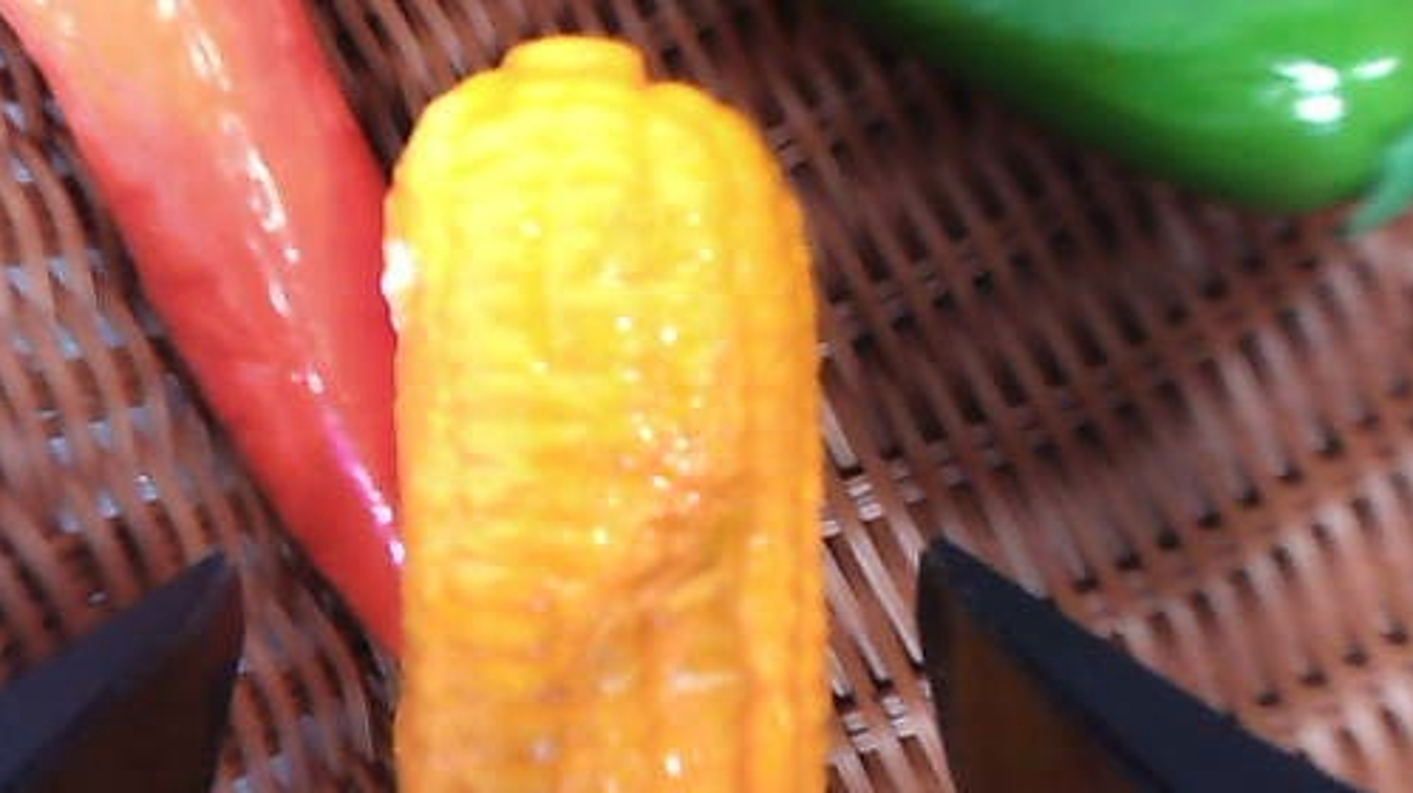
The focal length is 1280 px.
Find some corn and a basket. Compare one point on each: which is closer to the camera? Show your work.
Corn: at (610, 732), depth ≈ 12.2 cm
Basket: at (1182, 412), depth ≈ 15.8 cm
Comparison: 12.2 < 15.8
Closer to the camera: corn
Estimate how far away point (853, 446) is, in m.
0.166
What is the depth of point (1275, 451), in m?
0.155
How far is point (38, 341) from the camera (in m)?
0.153
